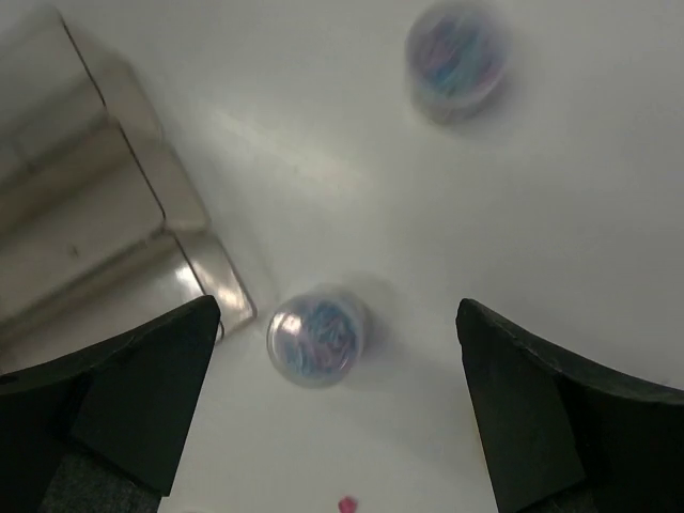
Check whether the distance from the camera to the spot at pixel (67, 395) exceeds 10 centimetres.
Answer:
no
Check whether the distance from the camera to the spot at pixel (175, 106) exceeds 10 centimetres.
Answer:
yes
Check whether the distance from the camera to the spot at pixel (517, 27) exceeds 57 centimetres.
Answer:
no
